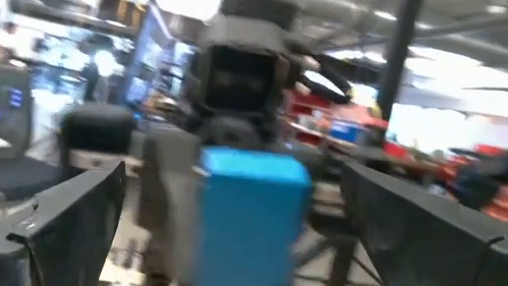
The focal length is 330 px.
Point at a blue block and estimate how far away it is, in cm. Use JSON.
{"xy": [259, 185], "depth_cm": 9.5}
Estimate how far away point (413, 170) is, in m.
3.593
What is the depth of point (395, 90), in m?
0.618
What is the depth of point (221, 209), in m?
0.097
